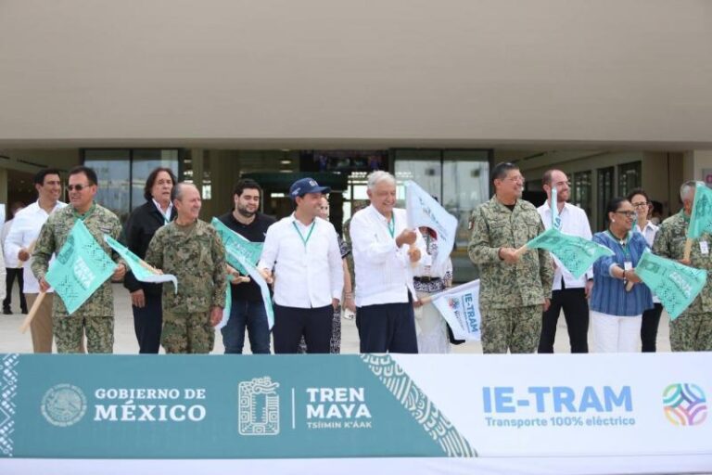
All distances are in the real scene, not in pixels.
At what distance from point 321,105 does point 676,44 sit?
24.2 feet

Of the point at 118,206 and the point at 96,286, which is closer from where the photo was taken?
the point at 96,286

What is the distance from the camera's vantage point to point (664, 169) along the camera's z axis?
2119cm

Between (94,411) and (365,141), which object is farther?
(365,141)

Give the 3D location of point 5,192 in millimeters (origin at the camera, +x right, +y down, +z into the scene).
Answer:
(-10076, -1291, 25359)

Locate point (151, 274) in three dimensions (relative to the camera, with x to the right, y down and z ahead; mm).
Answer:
(-1362, 244, 5883)

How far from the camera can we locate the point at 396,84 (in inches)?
715

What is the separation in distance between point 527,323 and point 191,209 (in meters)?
2.54

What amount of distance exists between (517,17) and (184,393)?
14858 mm

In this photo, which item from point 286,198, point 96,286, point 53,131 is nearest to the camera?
point 96,286

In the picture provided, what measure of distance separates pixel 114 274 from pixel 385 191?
1.98 metres

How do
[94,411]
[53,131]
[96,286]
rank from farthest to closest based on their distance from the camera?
[53,131], [96,286], [94,411]

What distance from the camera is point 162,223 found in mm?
6824

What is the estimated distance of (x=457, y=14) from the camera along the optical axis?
1808 centimetres

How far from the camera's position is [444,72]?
715 inches

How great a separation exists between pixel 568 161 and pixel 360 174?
20.5 ft

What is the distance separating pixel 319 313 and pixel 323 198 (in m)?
1.24

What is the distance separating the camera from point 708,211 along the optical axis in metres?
6.80

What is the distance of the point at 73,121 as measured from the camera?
17984 millimetres

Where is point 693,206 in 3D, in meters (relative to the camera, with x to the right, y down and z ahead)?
(2.61, -0.24, 6.82)

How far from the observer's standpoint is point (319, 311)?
21.3 feet

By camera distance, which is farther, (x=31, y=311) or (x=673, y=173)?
(x=673, y=173)

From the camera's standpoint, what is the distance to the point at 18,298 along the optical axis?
1814cm
